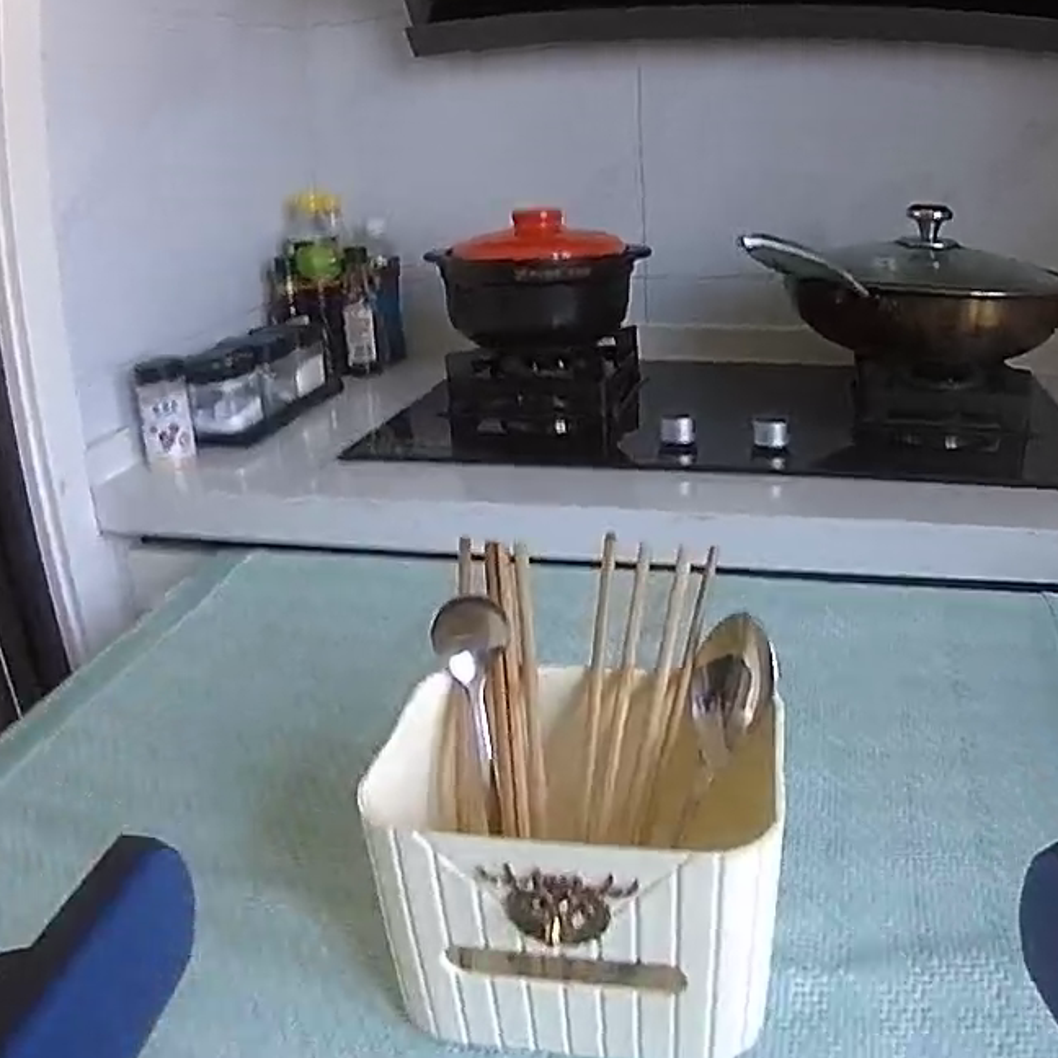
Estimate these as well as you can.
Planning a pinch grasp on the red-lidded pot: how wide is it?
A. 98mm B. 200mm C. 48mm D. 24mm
B
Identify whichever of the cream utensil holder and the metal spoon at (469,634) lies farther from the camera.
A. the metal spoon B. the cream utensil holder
A
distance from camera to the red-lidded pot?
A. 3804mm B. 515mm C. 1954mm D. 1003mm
D
